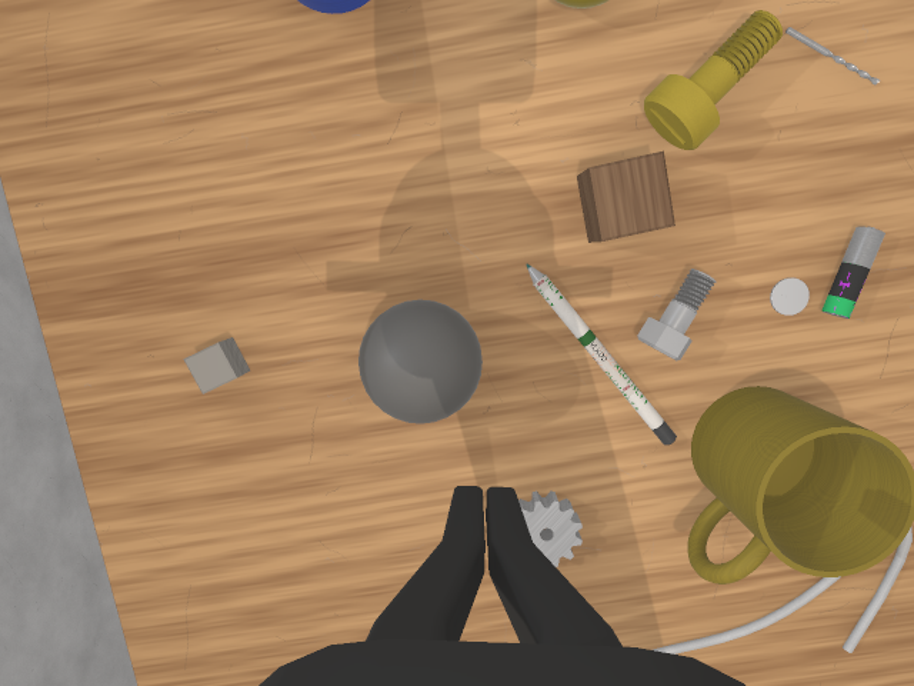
Gripper-to-bolt at pixel (694, 97) alignment offset, please.

Shift it 10.7cm to the right and 14.0cm up.

side-to-side offset of the gear from fingertips

4.5cm to the right, approximately.

Looking at the image, is the block at pixel (626, 197) situated on the gripper's left or right?

Right.

what sideways move puts the gripper in line with the mug?

Looks like 19.3cm to the right.

From the camera, how far is the bolt at pixel (694, 97)?

28.9cm, roughly.

How far left or right should I steer the arm to line up with the ball at pixel (420, 362)?

Close to 2.8cm to the left.

Horizontal and vertical move so the jaws point at the cube at pixel (217, 365)?

The move is 14.6cm to the left and 0.2cm up.

